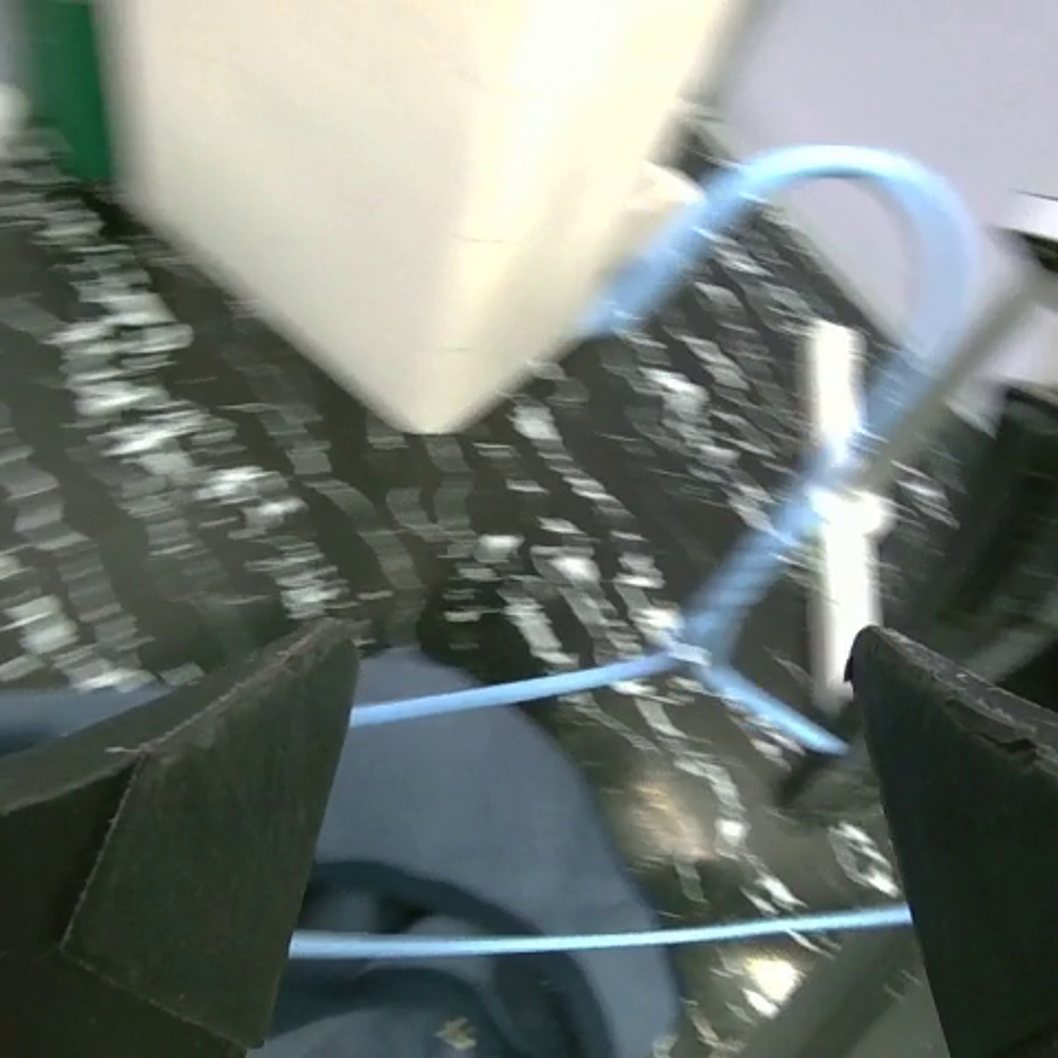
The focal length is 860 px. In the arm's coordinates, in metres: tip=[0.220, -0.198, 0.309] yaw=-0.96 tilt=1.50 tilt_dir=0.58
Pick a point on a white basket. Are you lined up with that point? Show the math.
White basket: pixel (406, 175)
Spot straight below the gripper: (393, 932)
Error right in the image ≈ -0.061 m
Error up in the image ≈ 0.312 m
Image right, in the arm's axes = (cos(yaw), sin(yaw)) = (cos(-0.96), sin(-0.96)) = (0.574, -0.819)
Image up, in the arm's axes = (-sin(yaw), cos(yaw)) = (0.819, 0.574)
Move = error right · image right + error up · image up = -0.061 · (0.574, -0.819) + 0.312 · (0.819, 0.574) = (0.221, 0.229) m
Goal = tip + move = (0.220, -0.198) + (0.221, 0.229) = (0.441, 0.031) m
Length of the move = √(0.221² + 0.229²) = 0.318 m
Lined up (within 0.02 m)? 0.318 ≥ 0.02, so no
